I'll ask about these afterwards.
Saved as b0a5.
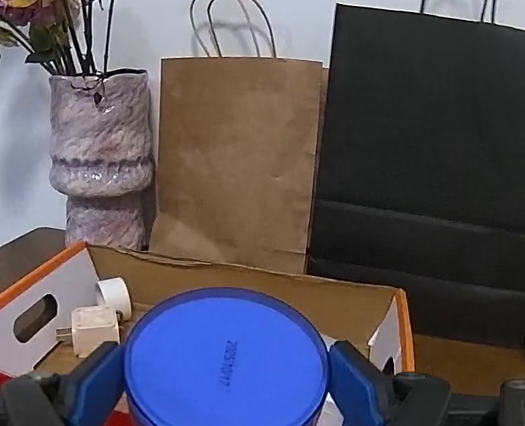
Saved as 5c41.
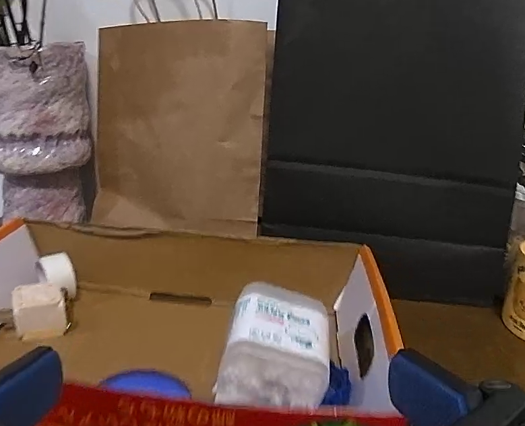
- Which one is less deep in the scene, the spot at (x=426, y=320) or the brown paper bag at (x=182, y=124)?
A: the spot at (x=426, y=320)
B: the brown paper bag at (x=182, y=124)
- A
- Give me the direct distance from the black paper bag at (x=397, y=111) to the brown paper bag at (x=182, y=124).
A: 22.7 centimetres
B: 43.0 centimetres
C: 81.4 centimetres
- A
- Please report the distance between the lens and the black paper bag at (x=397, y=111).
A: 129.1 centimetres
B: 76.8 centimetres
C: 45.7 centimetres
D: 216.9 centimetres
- C
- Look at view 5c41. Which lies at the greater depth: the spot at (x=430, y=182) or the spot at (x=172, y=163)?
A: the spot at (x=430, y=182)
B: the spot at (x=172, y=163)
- B
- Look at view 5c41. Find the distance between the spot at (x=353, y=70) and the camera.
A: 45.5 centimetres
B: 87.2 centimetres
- A
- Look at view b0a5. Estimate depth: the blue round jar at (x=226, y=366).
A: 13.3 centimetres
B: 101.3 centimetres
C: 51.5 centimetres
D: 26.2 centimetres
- A
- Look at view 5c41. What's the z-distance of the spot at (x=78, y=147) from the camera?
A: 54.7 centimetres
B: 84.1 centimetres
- A
